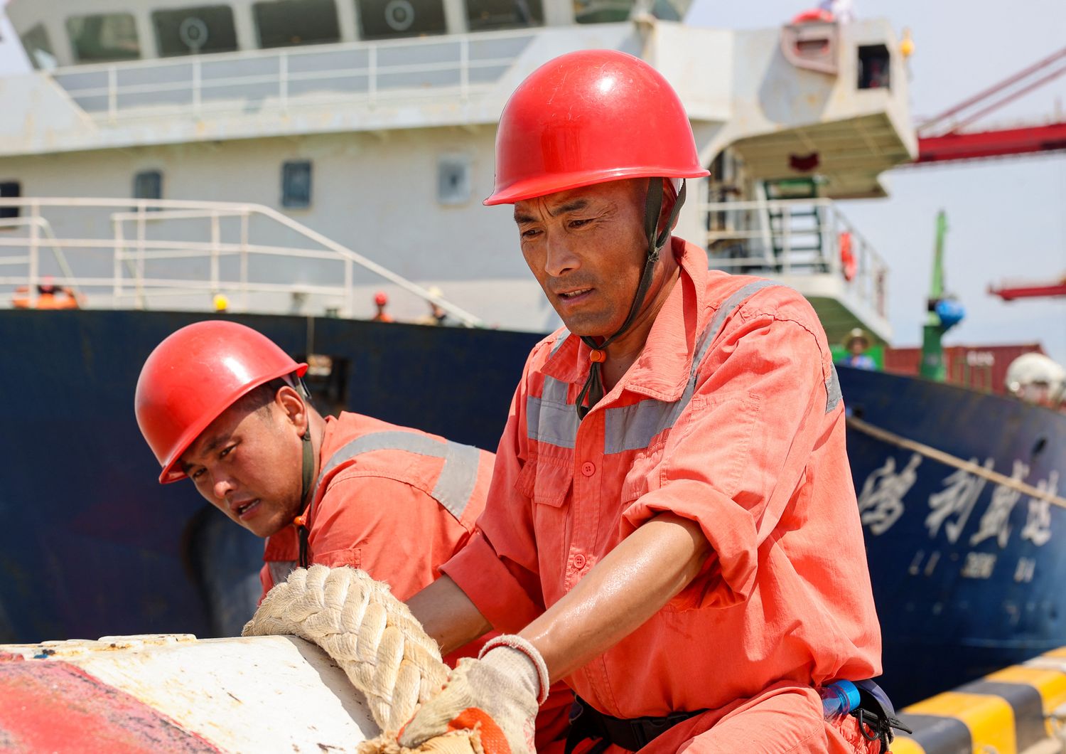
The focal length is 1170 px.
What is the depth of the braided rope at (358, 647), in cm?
171.7
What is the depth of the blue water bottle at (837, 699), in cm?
190.8
